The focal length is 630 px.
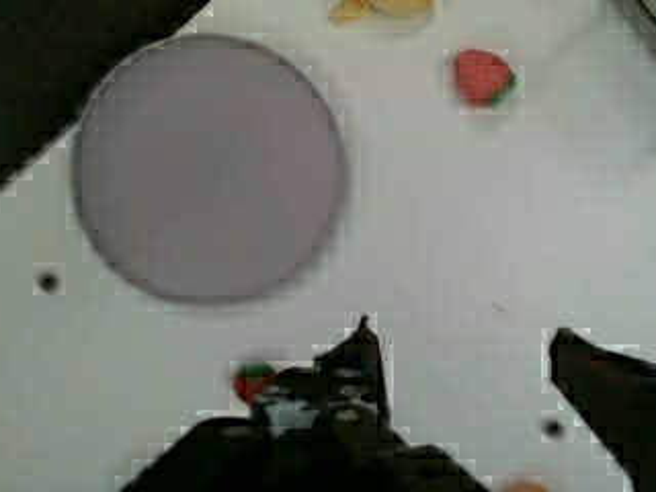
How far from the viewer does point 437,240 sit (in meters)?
0.585

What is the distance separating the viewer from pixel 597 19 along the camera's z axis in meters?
0.588

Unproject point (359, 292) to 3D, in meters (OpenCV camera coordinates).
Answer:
(0.030, 0.043, 0.583)

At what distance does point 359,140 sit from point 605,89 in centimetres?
23.8

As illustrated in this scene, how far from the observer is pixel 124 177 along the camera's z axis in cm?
54.9

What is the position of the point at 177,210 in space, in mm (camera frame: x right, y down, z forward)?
(-132, -31, 555)

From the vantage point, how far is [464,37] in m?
0.585

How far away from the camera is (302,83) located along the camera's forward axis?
0.567 metres

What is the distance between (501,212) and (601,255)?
0.103m

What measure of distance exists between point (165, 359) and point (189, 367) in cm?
2.3

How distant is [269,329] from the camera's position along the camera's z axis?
58.1 centimetres

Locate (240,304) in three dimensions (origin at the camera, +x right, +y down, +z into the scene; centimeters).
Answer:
(-8.0, 5.3, 58.0)

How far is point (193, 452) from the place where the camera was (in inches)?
3.91

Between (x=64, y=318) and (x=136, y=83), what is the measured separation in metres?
0.221

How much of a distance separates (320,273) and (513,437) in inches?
9.25

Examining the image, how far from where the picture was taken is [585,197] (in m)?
0.588

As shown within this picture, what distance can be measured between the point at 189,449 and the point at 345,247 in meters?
0.486

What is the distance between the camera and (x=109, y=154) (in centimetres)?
54.7
